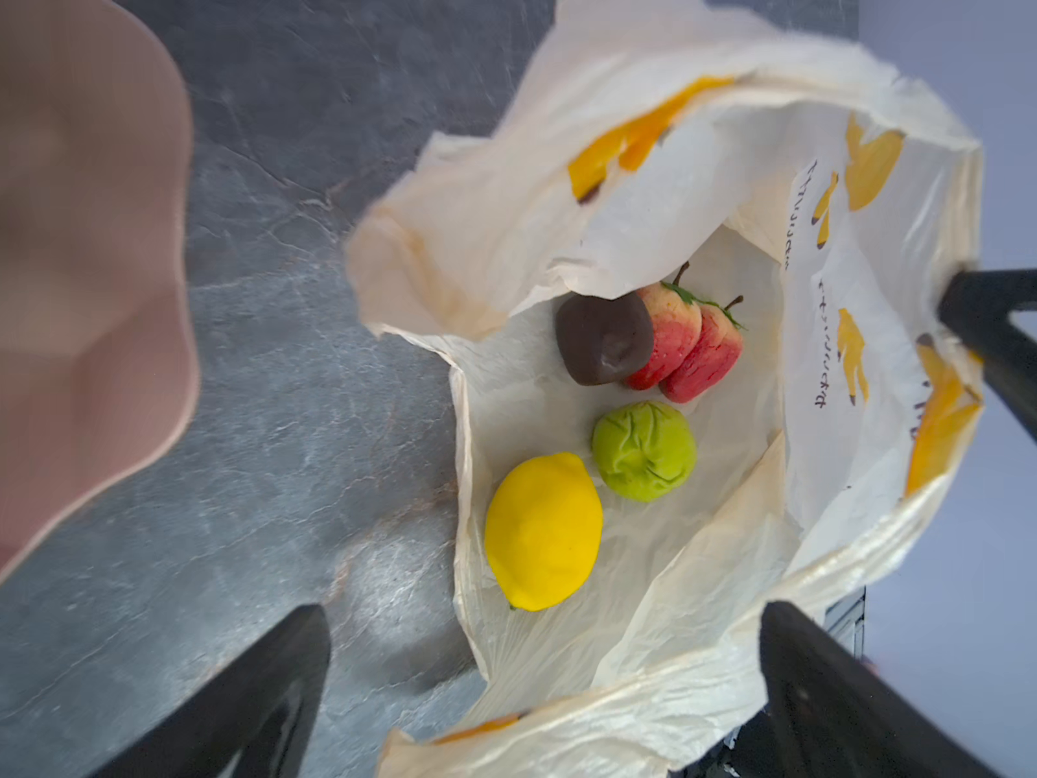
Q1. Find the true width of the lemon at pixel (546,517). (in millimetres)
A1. 71 millimetres, roughly.

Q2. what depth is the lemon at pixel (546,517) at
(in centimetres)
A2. Roughly 24.4 centimetres from the viewpoint.

